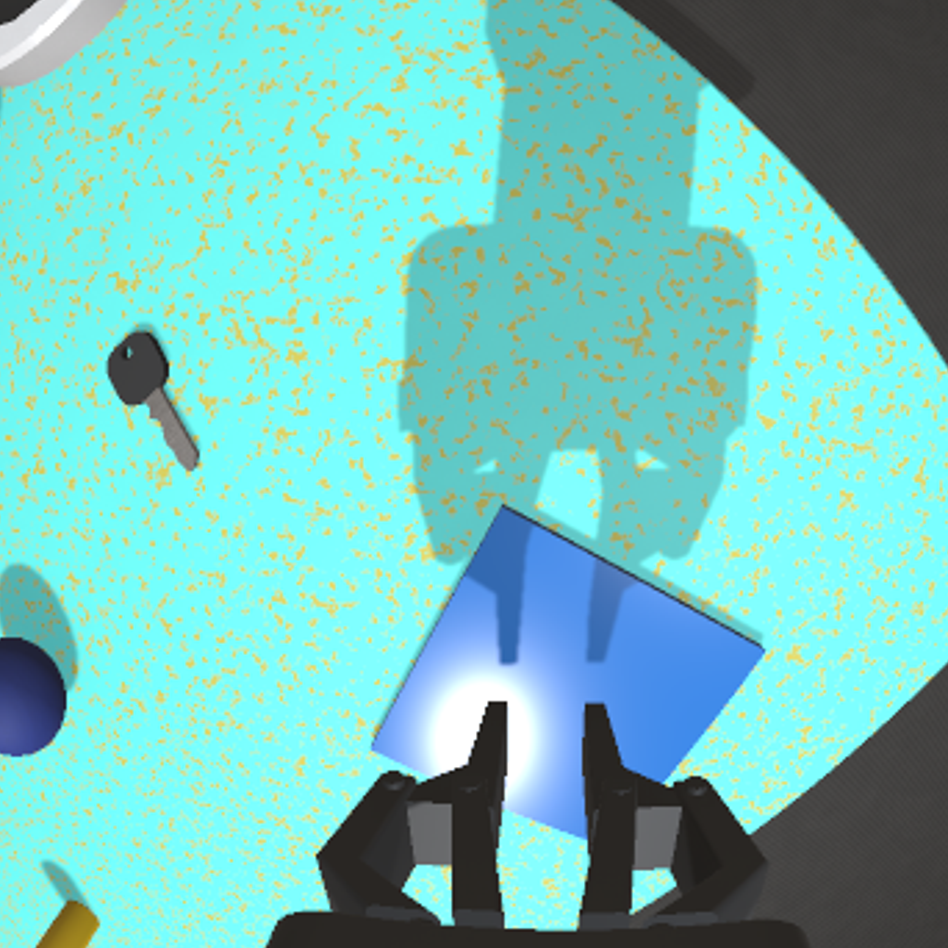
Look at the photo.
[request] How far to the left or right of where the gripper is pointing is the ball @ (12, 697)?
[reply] Roughly 17 cm left for the ball @ (12, 697).
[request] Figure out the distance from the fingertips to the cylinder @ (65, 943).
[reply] I'd put it at 29 cm.
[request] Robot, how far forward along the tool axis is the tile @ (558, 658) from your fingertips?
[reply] 2 cm in the pointing direction.
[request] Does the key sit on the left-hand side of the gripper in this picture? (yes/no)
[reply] yes
